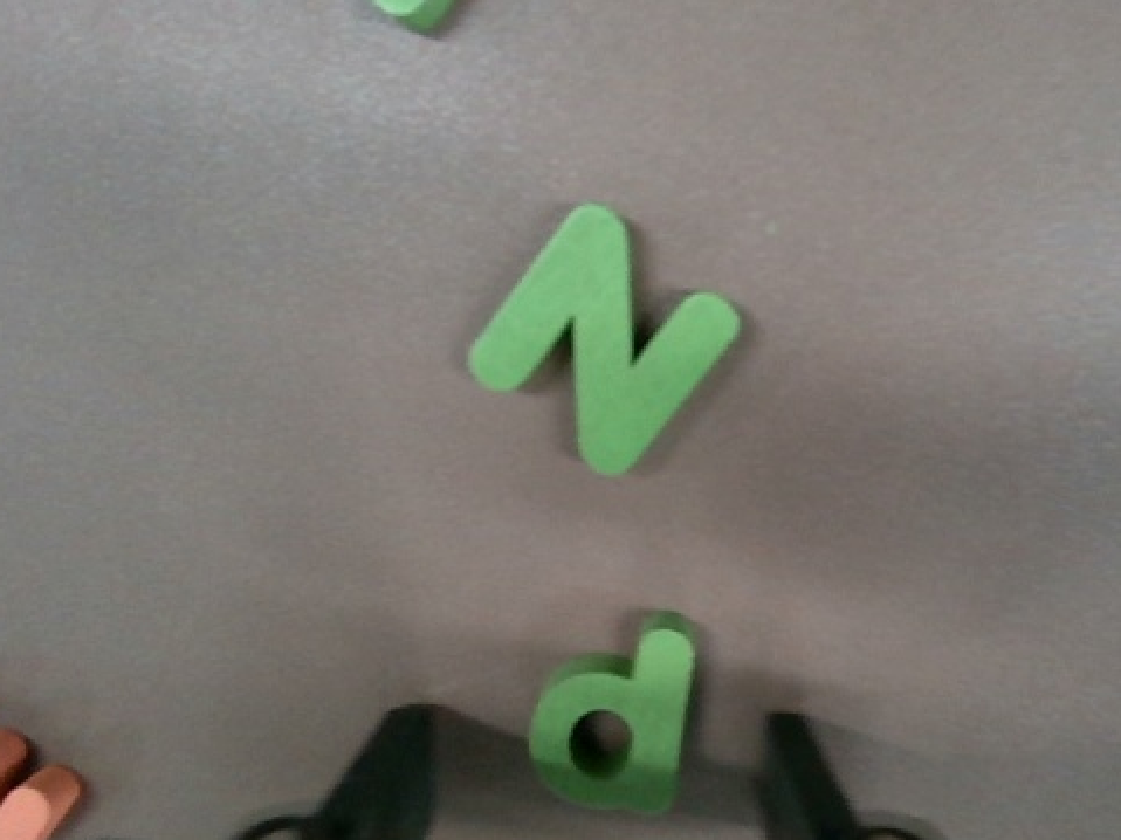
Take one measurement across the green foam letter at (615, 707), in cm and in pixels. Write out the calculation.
Actual span ≈ 2.3 cm
Opposite edges: (542, 698), (683, 717)
Span in pixels = √((683 - 542)² + (717 - 698)²) = 142 px
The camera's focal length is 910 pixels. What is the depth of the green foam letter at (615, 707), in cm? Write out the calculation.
Depth = focal length · actual span / span in pixels = 910 · 2.3 / 142 = 14.7 cm
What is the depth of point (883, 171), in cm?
13.2
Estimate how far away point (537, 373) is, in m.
0.142
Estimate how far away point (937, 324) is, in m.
0.136
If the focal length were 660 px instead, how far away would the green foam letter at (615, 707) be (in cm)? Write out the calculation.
Depth = focal length · actual span / span in pixels = 660 · 2.3 / 142 = 10.7 cm
